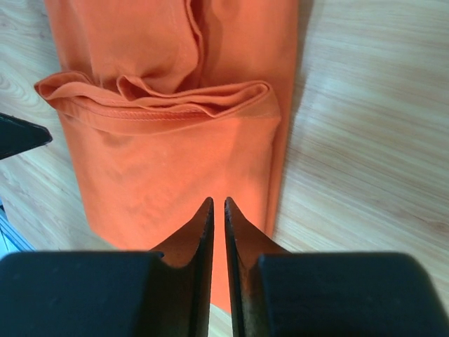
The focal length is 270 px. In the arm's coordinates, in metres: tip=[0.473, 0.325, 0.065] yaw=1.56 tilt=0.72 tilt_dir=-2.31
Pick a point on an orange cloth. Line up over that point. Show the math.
Orange cloth: at (170, 94)
Spot straight below the gripper: (247, 181)
Offset right in the image ~ -0.039 m
Offset up in the image ~ 0.055 m
Image right, in the arm's axes = (cos(yaw), sin(yaw)) = (cos(1.56), sin(1.56)) = (0.011, 1.000)
Image up, in the arm's axes = (-sin(yaw), cos(yaw)) = (-1.000, 0.011)
Move = offset right * image right + offset up * image up = -0.039 * (0.011, 1.000) + 0.055 * (-1.000, 0.011) = (-0.055, -0.038) m
Target = tip + move = (0.473, 0.325) + (-0.055, -0.038) = (0.418, 0.287) m
Length of the move = sqrt((-0.055)**2 + (-0.038)**2) = 0.067 m
Already lined up (within 0.02 m)? 0.067 >= 0.02, so no
